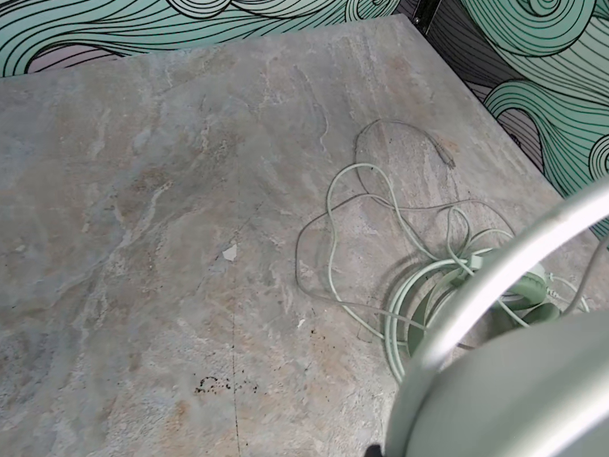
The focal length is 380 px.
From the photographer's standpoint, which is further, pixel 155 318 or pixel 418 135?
pixel 418 135

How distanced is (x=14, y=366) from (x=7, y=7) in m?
0.373

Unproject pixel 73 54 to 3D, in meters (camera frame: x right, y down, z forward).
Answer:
(-0.288, -0.210, 0.592)

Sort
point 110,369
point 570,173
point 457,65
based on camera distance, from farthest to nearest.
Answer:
point 457,65 > point 570,173 > point 110,369

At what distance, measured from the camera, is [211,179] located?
0.527 metres

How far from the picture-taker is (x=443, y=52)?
0.845 metres

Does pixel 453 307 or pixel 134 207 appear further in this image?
pixel 134 207

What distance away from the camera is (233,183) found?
0.530 metres

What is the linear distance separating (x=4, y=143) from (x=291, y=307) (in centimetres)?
35.2

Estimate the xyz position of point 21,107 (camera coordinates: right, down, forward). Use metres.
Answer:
(-0.313, -0.129, 0.535)

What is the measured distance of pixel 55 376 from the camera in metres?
0.399

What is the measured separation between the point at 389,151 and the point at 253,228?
0.828 feet

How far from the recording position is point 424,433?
76mm

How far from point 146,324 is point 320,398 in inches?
7.49

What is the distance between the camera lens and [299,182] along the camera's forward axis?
1.795 feet

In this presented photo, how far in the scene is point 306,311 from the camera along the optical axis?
45.7cm

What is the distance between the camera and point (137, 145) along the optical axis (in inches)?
21.06

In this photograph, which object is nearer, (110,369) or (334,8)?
(110,369)

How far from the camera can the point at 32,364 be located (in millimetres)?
402

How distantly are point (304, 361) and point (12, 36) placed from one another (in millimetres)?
493

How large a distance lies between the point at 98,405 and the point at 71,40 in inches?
16.98

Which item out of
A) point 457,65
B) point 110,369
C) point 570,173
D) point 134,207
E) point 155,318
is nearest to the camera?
point 110,369

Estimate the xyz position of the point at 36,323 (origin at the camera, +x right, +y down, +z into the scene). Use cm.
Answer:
(-24.0, 8.4, 42.0)
